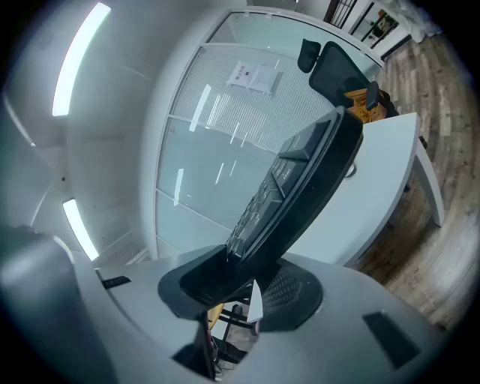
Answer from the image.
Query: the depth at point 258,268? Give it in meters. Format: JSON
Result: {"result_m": 0.073}
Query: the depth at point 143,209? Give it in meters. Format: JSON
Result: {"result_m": 1.751}
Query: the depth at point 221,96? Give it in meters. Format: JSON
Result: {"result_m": 0.979}
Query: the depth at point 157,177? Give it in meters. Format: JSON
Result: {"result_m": 1.460}
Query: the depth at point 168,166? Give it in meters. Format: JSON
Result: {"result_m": 1.363}
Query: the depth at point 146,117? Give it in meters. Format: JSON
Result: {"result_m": 1.229}
